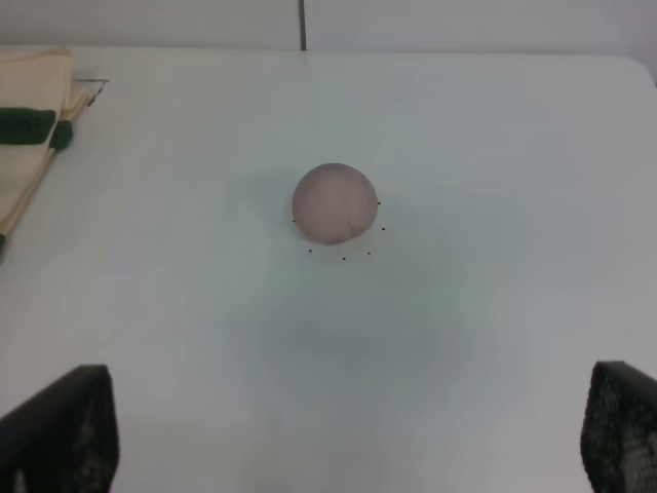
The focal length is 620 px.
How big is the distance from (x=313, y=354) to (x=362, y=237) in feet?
0.393

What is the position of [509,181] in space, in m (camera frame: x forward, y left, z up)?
(0.563, -0.160, 0.059)

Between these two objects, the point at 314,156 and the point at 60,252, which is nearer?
the point at 60,252

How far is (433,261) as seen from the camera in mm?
499

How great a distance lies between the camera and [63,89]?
0.622 metres

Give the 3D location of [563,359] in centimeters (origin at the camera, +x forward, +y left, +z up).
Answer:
(43.8, -16.1, -7.8)

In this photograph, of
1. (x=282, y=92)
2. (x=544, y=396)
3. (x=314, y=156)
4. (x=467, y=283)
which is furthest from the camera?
(x=282, y=92)

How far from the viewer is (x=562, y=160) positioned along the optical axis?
0.581m

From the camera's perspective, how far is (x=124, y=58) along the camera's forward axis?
707mm

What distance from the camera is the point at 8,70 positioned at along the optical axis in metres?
0.623

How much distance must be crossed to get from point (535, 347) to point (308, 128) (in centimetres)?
30.5

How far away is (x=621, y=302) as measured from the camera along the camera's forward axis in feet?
1.545

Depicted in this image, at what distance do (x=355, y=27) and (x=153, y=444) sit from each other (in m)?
0.515

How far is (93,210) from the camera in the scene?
54.0 cm

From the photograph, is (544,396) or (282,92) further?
(282,92)

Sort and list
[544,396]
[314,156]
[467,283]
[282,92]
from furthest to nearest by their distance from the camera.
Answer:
[282,92] > [314,156] > [467,283] > [544,396]

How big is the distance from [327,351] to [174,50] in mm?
444

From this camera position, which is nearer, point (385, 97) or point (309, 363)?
point (309, 363)

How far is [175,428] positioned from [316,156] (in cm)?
28.6

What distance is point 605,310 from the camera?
18.35 inches

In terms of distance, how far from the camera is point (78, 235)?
52.0 centimetres

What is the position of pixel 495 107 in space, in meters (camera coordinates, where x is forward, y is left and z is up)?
(0.639, -0.167, 0.142)

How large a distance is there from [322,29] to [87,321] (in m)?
0.438
